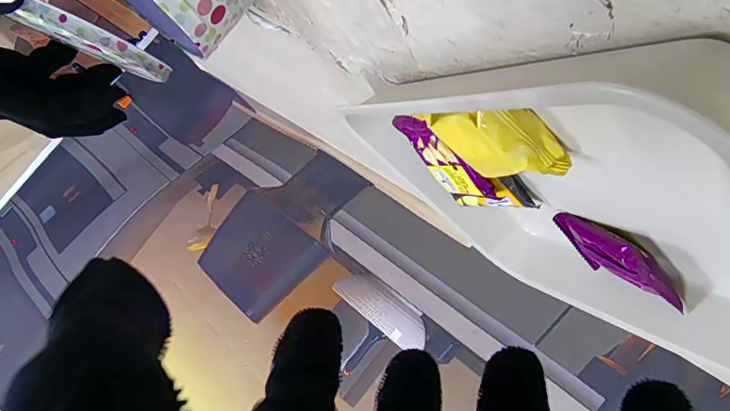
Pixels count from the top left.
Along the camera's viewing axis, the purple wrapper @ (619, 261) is 312 mm out.
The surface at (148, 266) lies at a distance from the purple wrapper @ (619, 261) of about 708 mm.
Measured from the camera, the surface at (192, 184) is 861 mm away.
